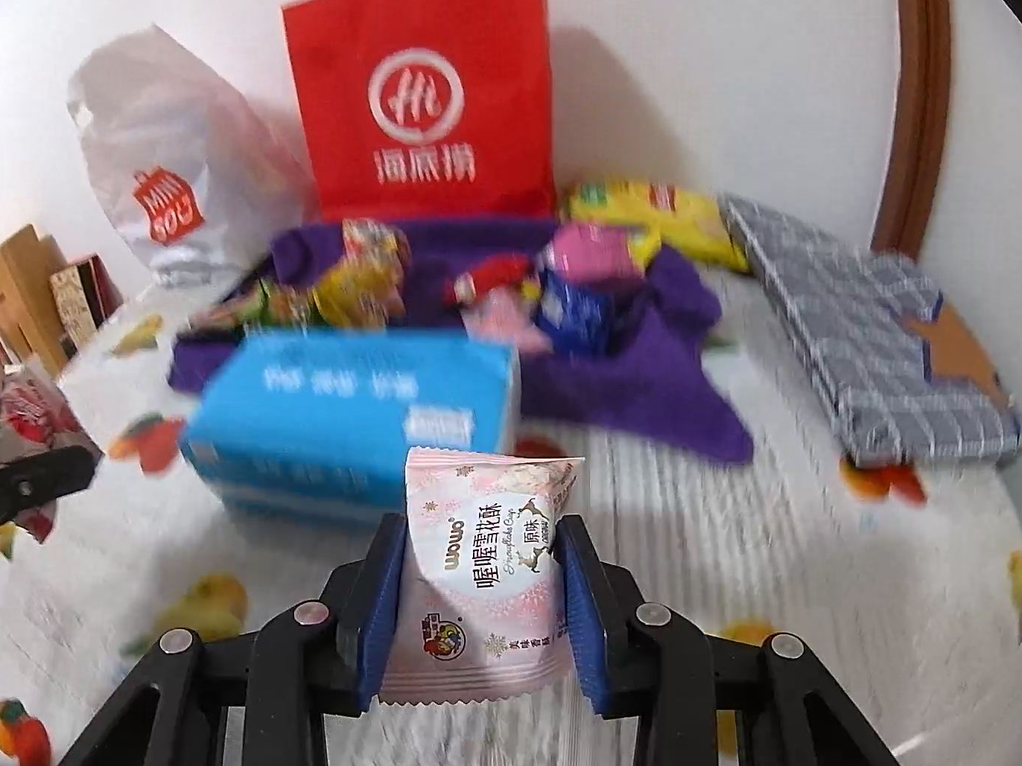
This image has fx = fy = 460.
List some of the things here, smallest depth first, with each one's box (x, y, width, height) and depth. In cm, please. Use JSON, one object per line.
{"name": "blue box", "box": [181, 331, 337, 191], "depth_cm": 18.4}
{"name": "purple cloth", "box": [171, 217, 582, 247], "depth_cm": 22.6}
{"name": "blue candy wrapper", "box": [534, 269, 80, 86], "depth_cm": 26.1}
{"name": "yellow snack bag", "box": [312, 258, 92, 72], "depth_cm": 26.6}
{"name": "pink candy packet", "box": [540, 222, 104, 72], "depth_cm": 27.3}
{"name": "white plastic bag", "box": [68, 26, 243, 258], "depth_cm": 32.6}
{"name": "yellow snack bag", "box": [568, 178, 181, 94], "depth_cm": 37.9}

